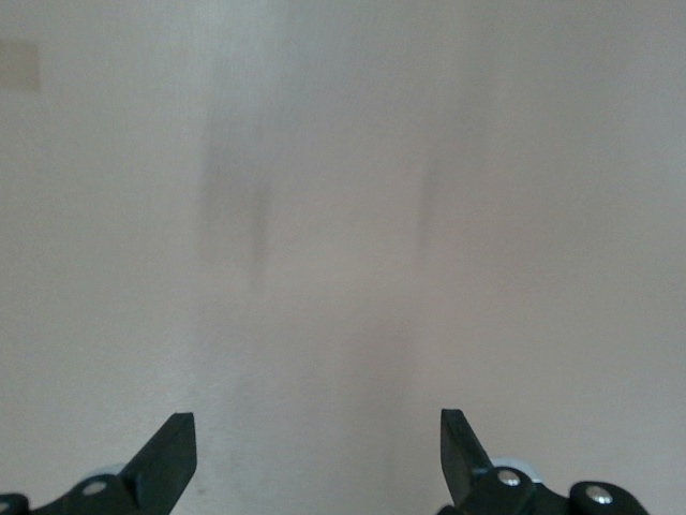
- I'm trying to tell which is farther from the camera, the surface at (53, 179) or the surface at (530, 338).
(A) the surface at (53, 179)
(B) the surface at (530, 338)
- B
